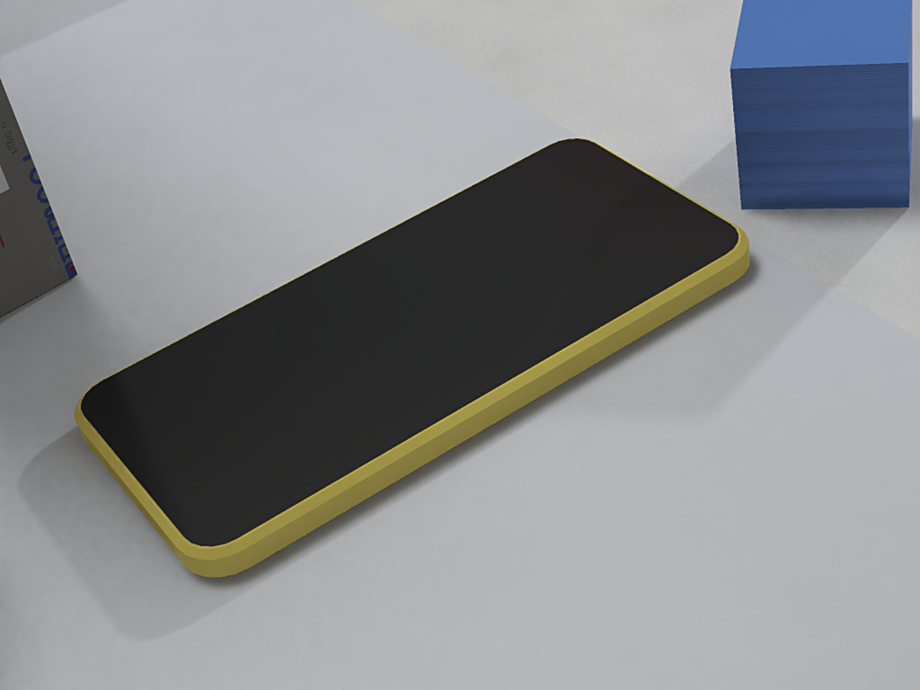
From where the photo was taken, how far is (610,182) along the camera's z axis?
1.295 feet

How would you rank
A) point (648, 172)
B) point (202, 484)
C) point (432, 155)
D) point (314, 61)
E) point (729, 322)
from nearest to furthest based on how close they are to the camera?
1. point (202, 484)
2. point (729, 322)
3. point (648, 172)
4. point (432, 155)
5. point (314, 61)

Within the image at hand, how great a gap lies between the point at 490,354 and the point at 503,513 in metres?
0.04

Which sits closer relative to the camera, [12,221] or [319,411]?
[319,411]

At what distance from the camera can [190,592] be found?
32.6cm

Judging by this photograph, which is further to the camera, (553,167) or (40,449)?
(553,167)

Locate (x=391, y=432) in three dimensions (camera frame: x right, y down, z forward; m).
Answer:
(-0.014, 0.018, 0.339)

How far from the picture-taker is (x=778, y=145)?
0.38 m

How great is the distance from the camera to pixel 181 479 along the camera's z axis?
0.34 metres

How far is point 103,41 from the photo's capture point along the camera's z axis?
516 millimetres

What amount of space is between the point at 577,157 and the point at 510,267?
4.4 cm

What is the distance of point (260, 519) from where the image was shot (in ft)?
1.07

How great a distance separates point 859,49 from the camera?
36.6cm

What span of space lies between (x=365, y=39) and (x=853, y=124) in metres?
0.17

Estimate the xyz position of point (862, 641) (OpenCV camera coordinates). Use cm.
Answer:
(6.9, 5.1, 28.8)

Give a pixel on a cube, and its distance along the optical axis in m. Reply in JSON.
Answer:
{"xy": [823, 103], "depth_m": 0.369}

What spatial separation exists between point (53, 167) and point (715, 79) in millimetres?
182

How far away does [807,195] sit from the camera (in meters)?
0.39
